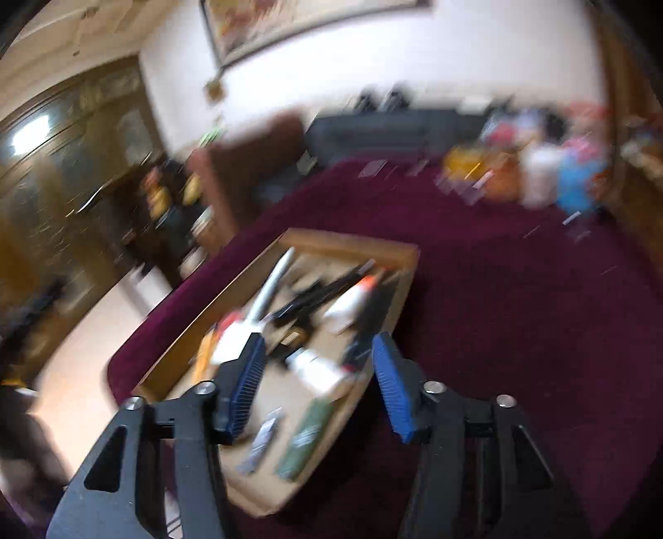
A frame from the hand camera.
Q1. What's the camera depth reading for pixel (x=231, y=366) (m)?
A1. about 0.1 meters

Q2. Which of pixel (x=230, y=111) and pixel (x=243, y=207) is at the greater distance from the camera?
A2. pixel (x=230, y=111)

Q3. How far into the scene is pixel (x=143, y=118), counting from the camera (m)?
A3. about 2.2 meters

